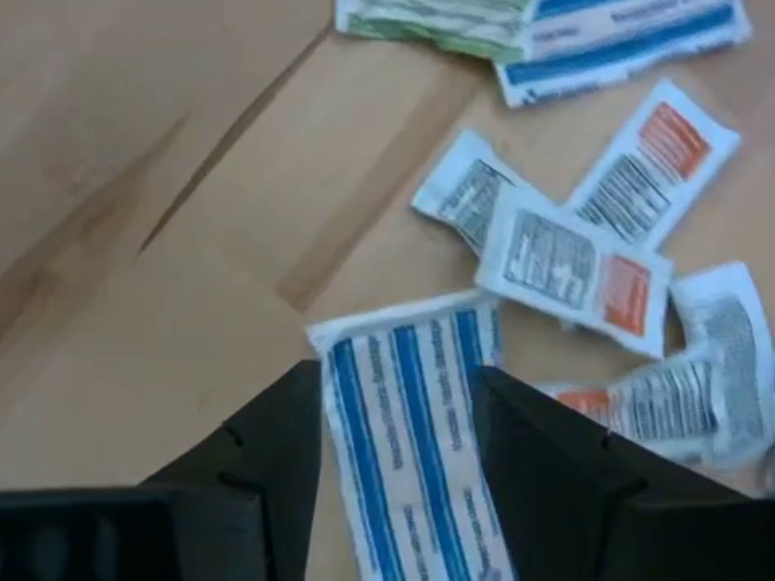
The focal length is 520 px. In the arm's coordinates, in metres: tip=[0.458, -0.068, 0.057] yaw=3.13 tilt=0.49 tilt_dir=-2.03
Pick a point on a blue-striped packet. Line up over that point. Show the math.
Blue-striped packet: at (404, 352)
Spot straight below the gripper: (367, 376)
Error right in the image ≈ 0.011 m
Error up in the image ≈ 0.006 m
Image right, in the arm's axes = (cos(yaw), sin(yaw)) = (cos(3.13), sin(3.13)) = (-1.000, 0.012)
Image up, in the arm's axes = (-sin(yaw), cos(yaw)) = (-0.012, -1.000)
Move = error right × image right + error up × image up = 0.011 × (-1.000, 0.012) + 0.006 × (-0.012, -1.000) = (-0.011, -0.006) m
Target = tip + move = (0.458, -0.068) + (-0.011, -0.006) = (0.447, -0.074) m
Length of the move = √((-0.011)² + (-0.006)²) = 0.013 m
Lined up before moving (within 0.02 m)? 0.013 < 0.02, so yes
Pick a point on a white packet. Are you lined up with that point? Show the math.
White packet: at (666, 155)
Spot straight below the gripper: (367, 376)
Error right in the image ≈ 0.093 m
Error up in the image ≈ 0.066 m
Image right, in the arm's axes = (cos(yaw), sin(yaw)) = (cos(3.13), sin(3.13)) = (-1.000, 0.012)
Image up, in the arm's axes = (-sin(yaw), cos(yaw)) = (-0.012, -1.000)
Move = error right × image right + error up × image up = 0.093 × (-1.000, 0.012) + 0.066 × (-0.012, -1.000) = (-0.094, -0.065) m
Target = tip + move = (0.458, -0.068) + (-0.094, -0.065) = (0.364, -0.133) m
Length of the move = √((-0.094)² + (-0.065)²) = 0.114 m
Lined up (within 0.02 m)? 0.114 ≥ 0.02, so no
